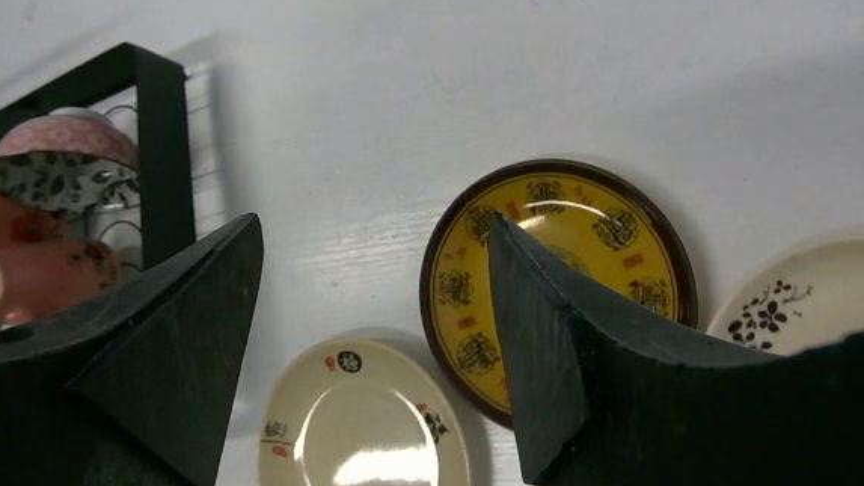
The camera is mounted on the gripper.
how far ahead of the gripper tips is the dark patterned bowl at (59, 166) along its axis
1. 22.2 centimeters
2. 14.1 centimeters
1. 22.2 centimeters
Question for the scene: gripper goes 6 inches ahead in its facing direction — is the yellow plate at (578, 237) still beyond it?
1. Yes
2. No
2. No
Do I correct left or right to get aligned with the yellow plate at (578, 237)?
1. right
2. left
1. right
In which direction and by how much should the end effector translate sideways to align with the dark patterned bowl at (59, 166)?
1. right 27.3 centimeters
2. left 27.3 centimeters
2. left 27.3 centimeters
